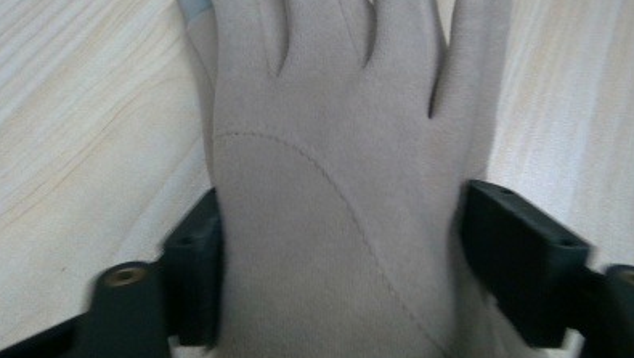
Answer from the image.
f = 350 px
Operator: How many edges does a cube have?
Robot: A cube has twelve edges.
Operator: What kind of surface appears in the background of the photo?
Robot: A light wood-grain surface
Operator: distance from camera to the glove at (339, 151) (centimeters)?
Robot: 9.1 centimetres
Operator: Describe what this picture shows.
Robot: A grayish-tan glove with a curved line of stitching lies over a pale wood-grain surface, with dark gripper jaws on either side of it.
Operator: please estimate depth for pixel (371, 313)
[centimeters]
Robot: 7.6 centimetres
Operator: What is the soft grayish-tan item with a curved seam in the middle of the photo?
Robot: It is a glove.
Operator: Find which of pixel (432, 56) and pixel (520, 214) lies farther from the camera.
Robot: Pixel (432, 56)
